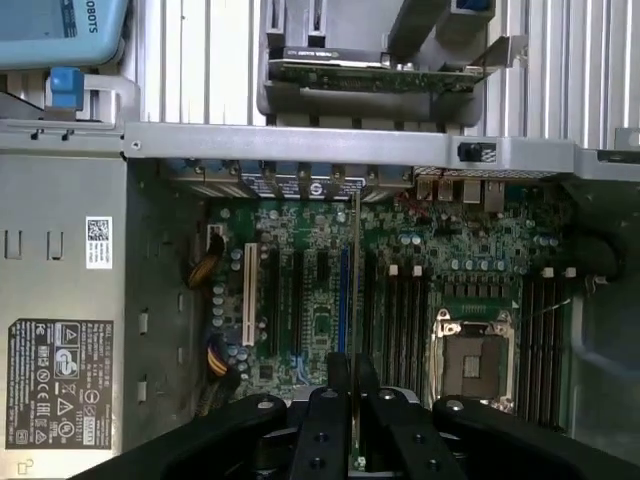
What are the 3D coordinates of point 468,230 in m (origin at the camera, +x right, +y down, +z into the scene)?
(0.132, -0.012, 0.348)

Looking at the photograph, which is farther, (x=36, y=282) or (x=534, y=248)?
(x=534, y=248)

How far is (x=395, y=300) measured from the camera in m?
0.345

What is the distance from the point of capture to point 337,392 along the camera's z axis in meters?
0.112

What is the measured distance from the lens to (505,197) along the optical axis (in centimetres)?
34.9

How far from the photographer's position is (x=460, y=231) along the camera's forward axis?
34.8 centimetres

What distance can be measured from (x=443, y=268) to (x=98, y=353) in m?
0.271

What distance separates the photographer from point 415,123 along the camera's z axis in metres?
0.368

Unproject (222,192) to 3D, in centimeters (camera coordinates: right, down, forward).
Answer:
(-7.3, -3.9, 29.8)

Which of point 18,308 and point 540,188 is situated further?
point 540,188

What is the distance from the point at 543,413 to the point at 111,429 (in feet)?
1.146

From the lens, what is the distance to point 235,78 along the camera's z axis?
14.03 inches

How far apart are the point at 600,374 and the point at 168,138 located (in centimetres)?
36.7

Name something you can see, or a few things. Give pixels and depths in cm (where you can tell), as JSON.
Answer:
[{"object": "ram", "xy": [357, 271]}, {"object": "motherboard", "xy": [320, 299], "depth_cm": 34.5}]

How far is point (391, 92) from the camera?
0.336 metres

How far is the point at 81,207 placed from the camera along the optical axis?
191 mm

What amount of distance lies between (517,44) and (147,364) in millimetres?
297

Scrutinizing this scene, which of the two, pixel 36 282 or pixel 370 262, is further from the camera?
pixel 370 262
